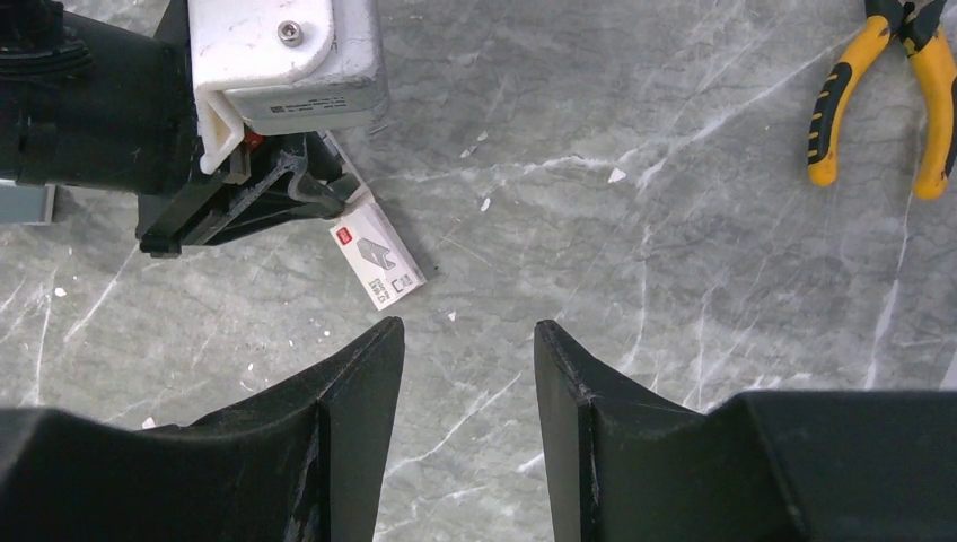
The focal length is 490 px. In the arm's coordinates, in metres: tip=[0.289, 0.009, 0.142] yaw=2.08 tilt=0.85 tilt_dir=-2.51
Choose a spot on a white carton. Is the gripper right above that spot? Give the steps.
White carton: pixel (370, 243)
Spot straight below the gripper: (513, 294)
Error right in the picture ≈ -0.076 m
Error up in the picture ≈ 0.031 m
Picture right, in the arm's axes = (cos(yaw), sin(yaw)) = (cos(2.08), sin(2.08)) = (-0.487, 0.873)
Picture up, in the arm's axes = (-sin(yaw), cos(yaw)) = (-0.873, -0.487)
Move = error right × picture right + error up × picture up = -0.076 × (-0.487, 0.873) + 0.031 × (-0.873, -0.487) = (0.010, -0.081) m
Goal = tip + move = (0.289, 0.009) + (0.010, -0.081) = (0.299, -0.072) m
Distance to move = √(0.010² + (-0.081)²) = 0.082 m
Lined up (within 0.02 m)? 0.082 ≥ 0.02, so no
